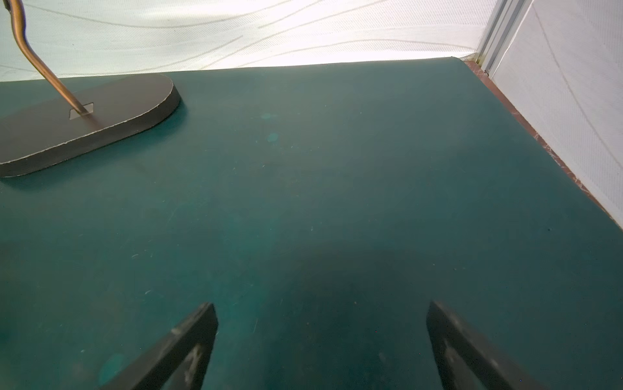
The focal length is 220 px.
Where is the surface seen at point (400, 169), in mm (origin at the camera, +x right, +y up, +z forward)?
(96, 23, 244)

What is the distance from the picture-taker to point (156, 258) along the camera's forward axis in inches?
7.52

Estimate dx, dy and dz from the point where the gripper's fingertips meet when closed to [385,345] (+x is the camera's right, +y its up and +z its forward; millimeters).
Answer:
(48, -47, 54)

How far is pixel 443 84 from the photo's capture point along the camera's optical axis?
36.3 centimetres

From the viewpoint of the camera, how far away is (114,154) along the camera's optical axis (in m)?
0.273

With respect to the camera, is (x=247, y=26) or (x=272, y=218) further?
(x=247, y=26)

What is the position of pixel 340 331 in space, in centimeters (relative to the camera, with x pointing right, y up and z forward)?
(1.9, -9.2, 15.5)

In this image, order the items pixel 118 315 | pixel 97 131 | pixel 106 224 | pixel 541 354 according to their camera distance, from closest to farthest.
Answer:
pixel 541 354
pixel 118 315
pixel 106 224
pixel 97 131

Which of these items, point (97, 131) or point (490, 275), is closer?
point (490, 275)

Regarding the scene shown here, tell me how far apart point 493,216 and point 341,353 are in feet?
0.589

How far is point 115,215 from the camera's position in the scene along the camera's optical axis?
0.219 metres

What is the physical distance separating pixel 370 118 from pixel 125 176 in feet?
1.018

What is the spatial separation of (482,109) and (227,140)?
0.363 metres

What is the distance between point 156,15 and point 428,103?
44.9 centimetres

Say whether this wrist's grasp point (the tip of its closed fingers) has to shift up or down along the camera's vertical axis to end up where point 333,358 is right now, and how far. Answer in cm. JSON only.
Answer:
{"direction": "down", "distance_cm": 5.3}

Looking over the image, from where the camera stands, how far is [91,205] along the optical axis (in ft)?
0.746

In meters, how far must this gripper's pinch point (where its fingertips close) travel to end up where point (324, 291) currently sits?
0.080

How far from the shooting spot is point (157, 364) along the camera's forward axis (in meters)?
0.063

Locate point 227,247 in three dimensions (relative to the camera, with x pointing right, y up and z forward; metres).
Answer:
(-0.078, -0.047, 0.195)

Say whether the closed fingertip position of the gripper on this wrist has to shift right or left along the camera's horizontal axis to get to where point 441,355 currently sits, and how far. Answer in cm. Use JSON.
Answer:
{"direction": "right", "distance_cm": 4.8}

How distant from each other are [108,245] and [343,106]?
31.1cm

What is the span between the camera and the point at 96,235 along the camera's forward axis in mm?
207

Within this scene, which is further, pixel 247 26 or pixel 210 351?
pixel 247 26

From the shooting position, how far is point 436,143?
270mm

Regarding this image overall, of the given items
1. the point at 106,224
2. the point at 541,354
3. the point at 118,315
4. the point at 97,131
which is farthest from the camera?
the point at 97,131

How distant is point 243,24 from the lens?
0.359 meters

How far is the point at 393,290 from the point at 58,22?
61.7cm
